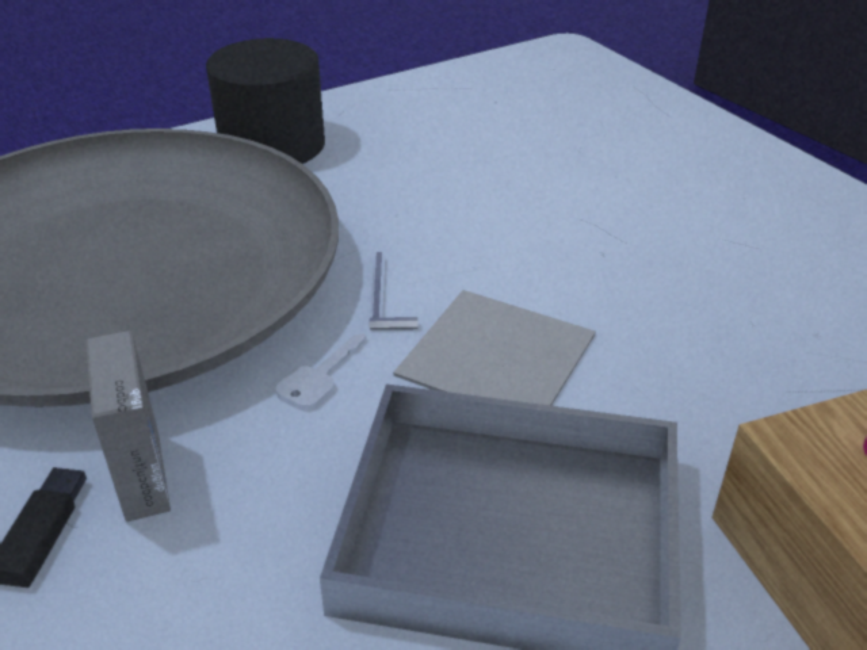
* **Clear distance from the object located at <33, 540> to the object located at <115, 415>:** 1.1 centimeters
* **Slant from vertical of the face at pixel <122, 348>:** 90°
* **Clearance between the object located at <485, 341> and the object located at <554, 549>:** 0.7 centimeters
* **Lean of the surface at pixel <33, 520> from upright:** 90°
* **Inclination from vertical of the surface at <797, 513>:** 0°
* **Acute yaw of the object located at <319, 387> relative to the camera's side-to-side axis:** 57°
